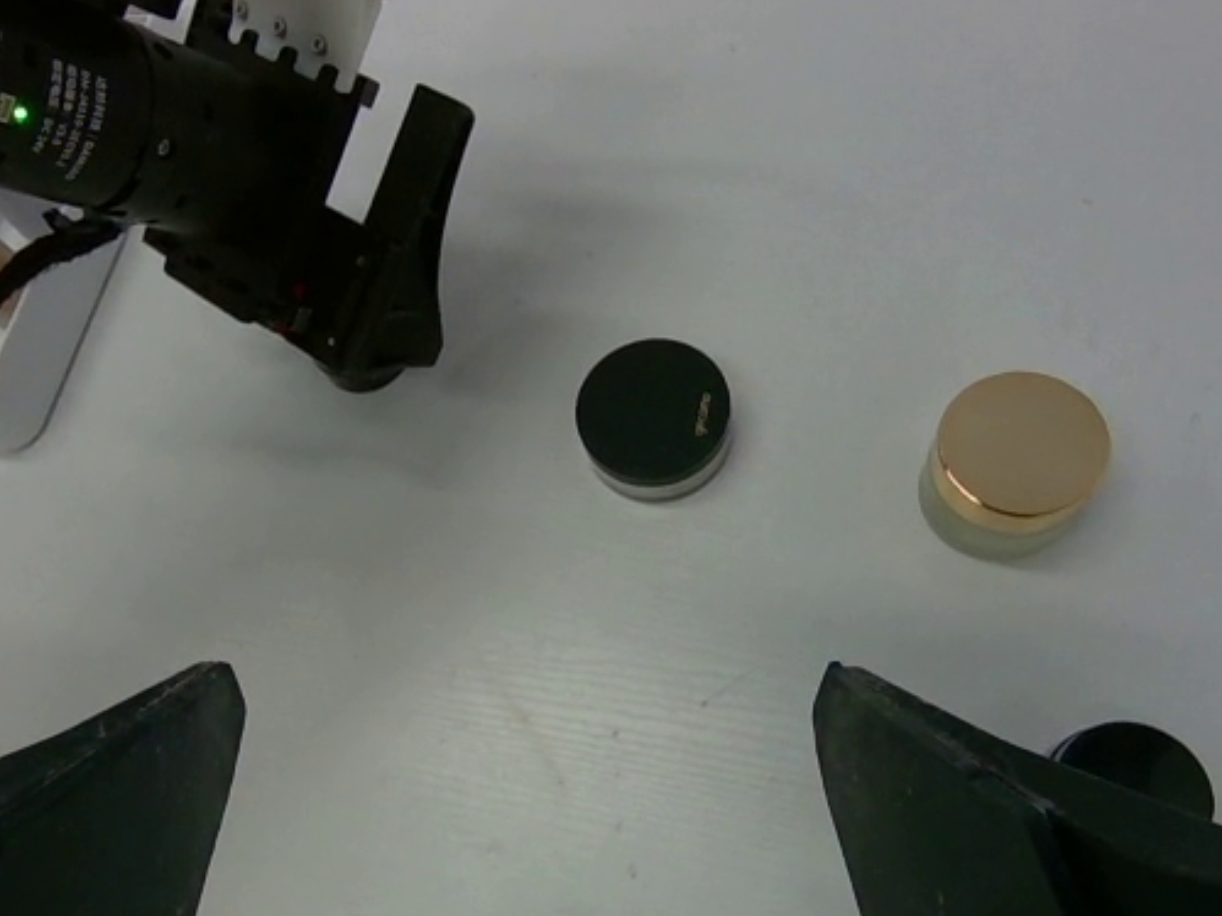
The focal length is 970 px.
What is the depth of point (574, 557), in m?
0.397
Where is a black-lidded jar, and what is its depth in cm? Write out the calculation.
Position in the image: (657, 415)
Edge pixels: (653, 339), (653, 500)
Size in the image = 500 - 339 = 161 px
Actual size: about 6.6 cm
Depth = focal length * actual size / size in the image = 970 * 6.6 / 161 = 39.8 cm
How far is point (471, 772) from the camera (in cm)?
37.8
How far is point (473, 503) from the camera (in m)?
0.415
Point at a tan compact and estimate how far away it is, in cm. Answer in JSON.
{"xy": [1019, 451], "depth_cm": 32.4}
